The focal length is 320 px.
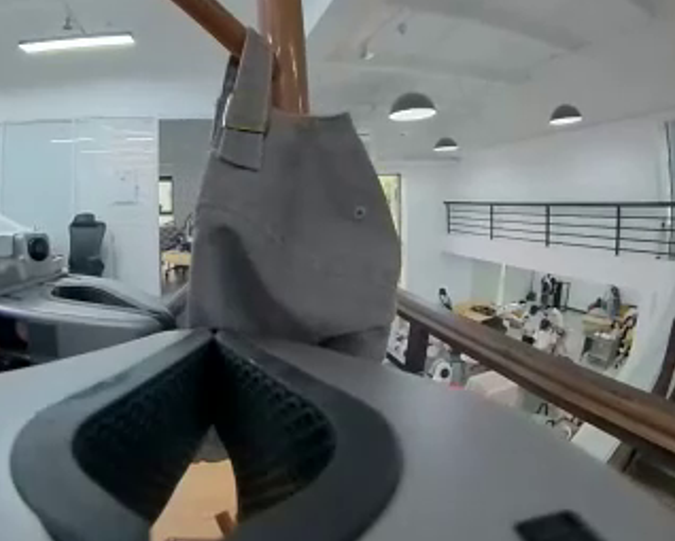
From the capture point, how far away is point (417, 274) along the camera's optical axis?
721.6 centimetres

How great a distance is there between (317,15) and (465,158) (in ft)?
21.218

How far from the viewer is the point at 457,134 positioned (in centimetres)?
643.2

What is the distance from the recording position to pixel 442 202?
7155 mm

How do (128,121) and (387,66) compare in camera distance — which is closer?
(128,121)

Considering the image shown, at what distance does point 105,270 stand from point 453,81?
6247 millimetres

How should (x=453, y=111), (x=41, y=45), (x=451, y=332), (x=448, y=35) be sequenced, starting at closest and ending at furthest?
(x=451, y=332)
(x=41, y=45)
(x=448, y=35)
(x=453, y=111)

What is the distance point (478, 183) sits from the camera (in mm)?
6668

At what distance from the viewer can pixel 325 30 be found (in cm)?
117.0

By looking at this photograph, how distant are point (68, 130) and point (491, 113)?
280.35 inches

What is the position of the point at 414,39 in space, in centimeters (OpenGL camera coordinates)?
(121.8, 286.6, -363.6)

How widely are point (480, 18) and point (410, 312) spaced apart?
13.482 ft

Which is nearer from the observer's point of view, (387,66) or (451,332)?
(451,332)

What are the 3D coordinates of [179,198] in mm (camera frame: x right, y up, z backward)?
(-2473, 1087, -4574)

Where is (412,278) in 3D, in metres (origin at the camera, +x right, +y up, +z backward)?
(1.580, -0.197, -7.188)

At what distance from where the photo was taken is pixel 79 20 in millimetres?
2045

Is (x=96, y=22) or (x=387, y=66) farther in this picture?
(x=387, y=66)

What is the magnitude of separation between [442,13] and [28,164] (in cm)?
530.9

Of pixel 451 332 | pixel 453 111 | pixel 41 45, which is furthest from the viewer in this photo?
pixel 453 111

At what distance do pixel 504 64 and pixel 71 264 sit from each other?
6800 mm

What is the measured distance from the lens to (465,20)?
3301 mm

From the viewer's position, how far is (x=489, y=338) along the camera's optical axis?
89.0cm

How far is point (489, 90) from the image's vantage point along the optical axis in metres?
5.585
